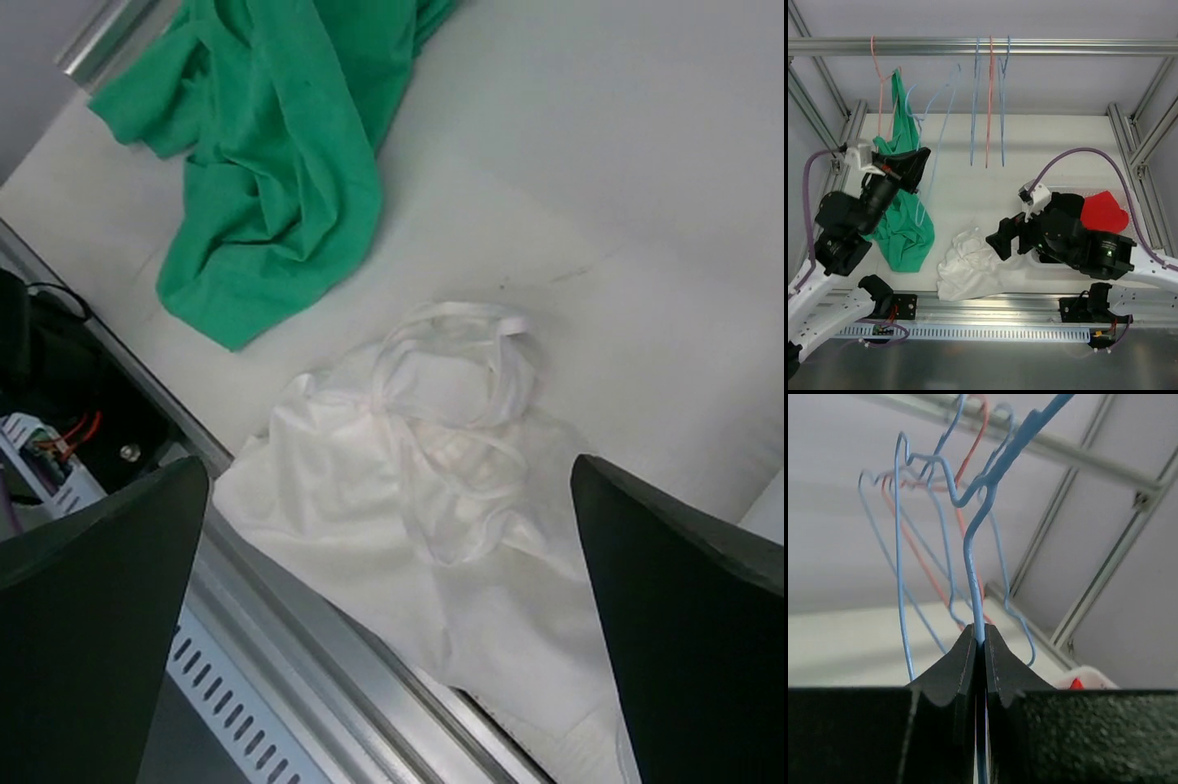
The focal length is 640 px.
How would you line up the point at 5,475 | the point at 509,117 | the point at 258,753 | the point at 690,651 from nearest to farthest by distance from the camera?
the point at 690,651, the point at 258,753, the point at 509,117, the point at 5,475

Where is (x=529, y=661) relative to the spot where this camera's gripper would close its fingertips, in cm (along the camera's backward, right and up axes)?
(-18.6, 7.5, -12.3)

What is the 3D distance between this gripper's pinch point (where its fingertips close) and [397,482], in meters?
0.249

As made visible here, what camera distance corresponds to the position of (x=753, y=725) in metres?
0.076

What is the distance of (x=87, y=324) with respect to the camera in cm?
51.0

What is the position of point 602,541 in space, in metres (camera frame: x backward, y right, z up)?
(-0.130, 0.043, -0.031)

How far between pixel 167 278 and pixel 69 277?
5.46 inches

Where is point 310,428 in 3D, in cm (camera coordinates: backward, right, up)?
(-42.1, -5.3, -2.4)

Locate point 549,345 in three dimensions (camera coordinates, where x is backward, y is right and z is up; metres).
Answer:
(-0.389, 0.096, 0.028)

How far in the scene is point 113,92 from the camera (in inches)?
20.66

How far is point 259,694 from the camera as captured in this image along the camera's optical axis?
38.7cm

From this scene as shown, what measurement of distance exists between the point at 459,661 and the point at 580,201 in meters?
0.289

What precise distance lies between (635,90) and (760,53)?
74mm

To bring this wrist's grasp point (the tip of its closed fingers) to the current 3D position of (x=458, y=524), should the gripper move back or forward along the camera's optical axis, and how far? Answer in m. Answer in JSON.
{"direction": "forward", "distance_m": 0.224}

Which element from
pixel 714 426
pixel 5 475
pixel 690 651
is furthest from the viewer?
pixel 5 475

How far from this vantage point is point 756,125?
385 mm

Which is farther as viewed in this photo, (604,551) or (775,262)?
(775,262)

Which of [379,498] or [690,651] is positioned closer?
[690,651]

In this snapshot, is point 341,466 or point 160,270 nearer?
point 341,466

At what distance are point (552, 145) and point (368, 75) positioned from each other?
138mm

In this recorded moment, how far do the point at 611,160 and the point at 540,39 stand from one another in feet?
0.376

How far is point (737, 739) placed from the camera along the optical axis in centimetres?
8.0

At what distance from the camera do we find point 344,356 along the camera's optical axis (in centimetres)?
40.9

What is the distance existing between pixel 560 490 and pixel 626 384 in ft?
0.237

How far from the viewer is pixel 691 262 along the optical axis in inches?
14.77

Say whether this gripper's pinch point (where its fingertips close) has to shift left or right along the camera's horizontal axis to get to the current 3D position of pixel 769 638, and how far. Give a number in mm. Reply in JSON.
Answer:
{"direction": "right", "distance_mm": 45}

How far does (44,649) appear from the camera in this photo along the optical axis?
0.083 metres
